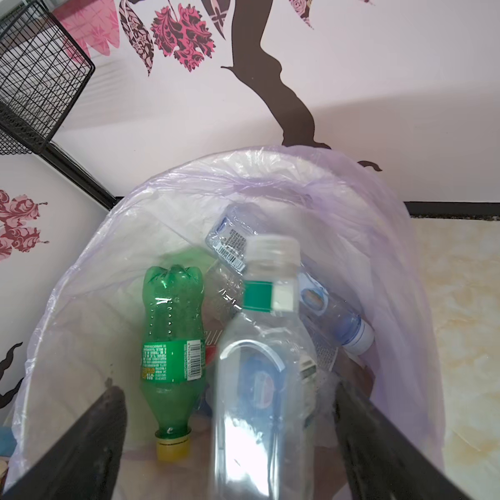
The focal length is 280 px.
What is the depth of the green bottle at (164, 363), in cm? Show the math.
True size: about 5.9 cm
Opposite edges: (142, 363), (204, 363)
Apparent size = 204 - 142 = 62 px
Distance = focal length * true size / apparent size = 280 * 5.9 / 62 = 26.6 cm
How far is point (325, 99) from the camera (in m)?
0.38
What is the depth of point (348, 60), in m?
0.33
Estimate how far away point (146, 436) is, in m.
0.27
